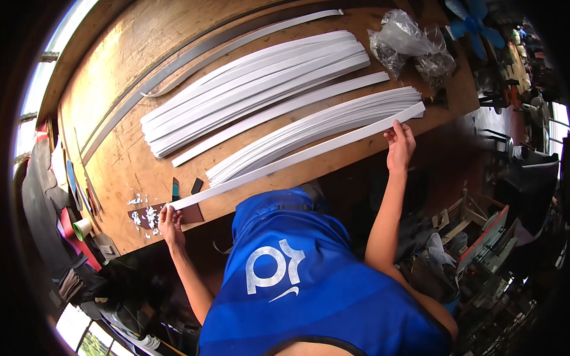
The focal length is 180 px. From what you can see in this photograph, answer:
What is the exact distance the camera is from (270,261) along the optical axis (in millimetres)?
288

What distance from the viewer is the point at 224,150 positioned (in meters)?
0.55

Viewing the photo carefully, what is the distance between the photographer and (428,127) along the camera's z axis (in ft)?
1.70

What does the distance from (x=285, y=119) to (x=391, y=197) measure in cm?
36.3

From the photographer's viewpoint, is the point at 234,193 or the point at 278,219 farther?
the point at 234,193

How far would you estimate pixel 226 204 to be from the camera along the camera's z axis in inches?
23.37

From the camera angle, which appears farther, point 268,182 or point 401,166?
point 268,182

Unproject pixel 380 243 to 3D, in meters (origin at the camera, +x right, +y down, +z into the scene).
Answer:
(0.211, 0.148, 0.351)

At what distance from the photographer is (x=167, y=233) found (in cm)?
41.8

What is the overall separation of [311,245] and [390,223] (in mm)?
203

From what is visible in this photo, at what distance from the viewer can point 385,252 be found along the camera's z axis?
0.33 meters

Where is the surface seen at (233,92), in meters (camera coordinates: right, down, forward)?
(-0.150, -0.243, 0.472)

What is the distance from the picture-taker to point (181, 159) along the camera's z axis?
54.6 cm

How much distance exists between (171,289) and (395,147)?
7.611 ft

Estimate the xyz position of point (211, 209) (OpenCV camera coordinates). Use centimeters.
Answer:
(-25.4, 10.9, 59.4)

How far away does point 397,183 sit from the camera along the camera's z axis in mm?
361

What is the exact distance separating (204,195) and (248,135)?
217 millimetres

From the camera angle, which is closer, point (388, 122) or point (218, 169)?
point (388, 122)

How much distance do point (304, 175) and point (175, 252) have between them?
1.478ft

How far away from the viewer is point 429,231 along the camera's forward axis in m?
1.22

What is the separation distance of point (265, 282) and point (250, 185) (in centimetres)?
36.1
